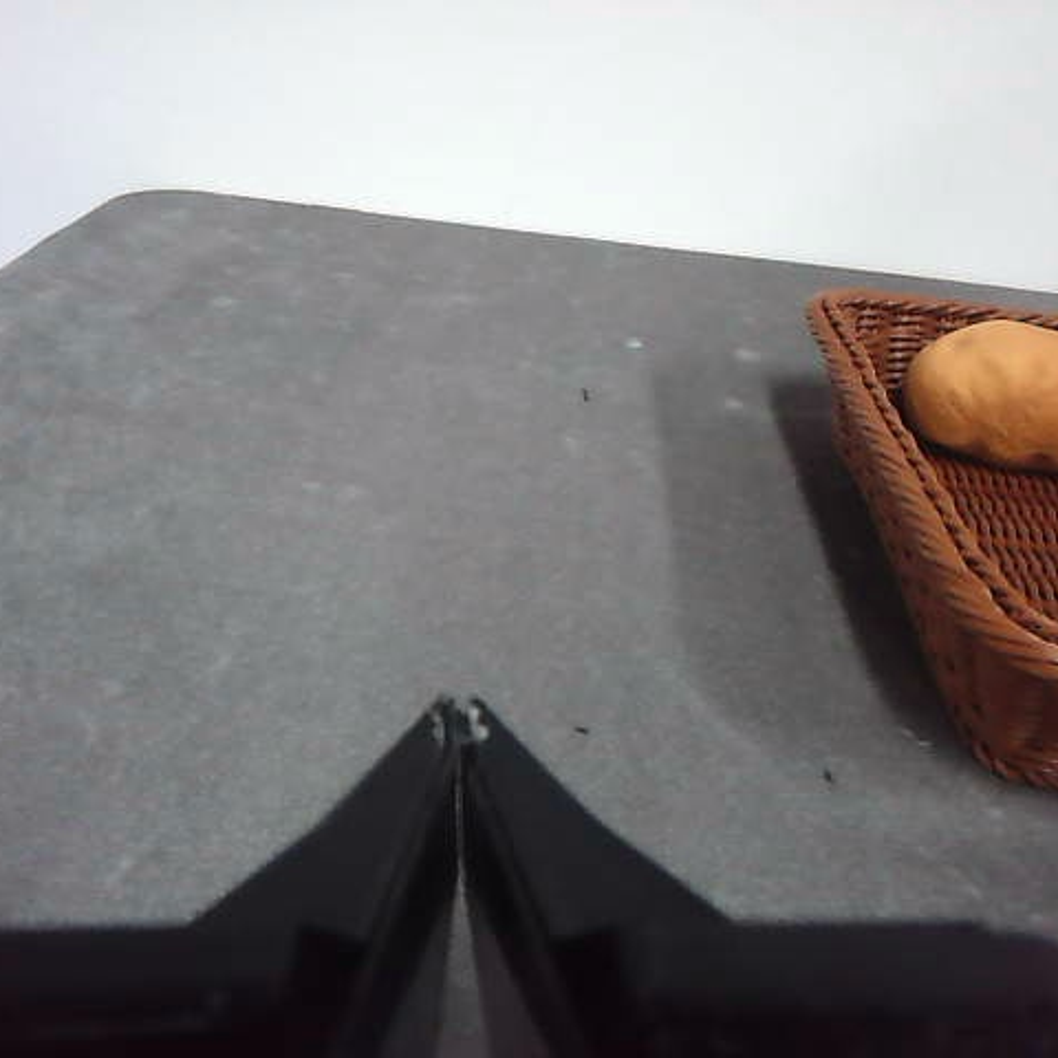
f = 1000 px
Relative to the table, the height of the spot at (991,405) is 1.8 inches.
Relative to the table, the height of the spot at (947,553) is 2.4 inches.
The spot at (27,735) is 0.0 inches above the table.
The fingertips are 4.7 inches off the table.
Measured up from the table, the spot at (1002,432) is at 1.4 inches.
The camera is 8.3 inches above the table.
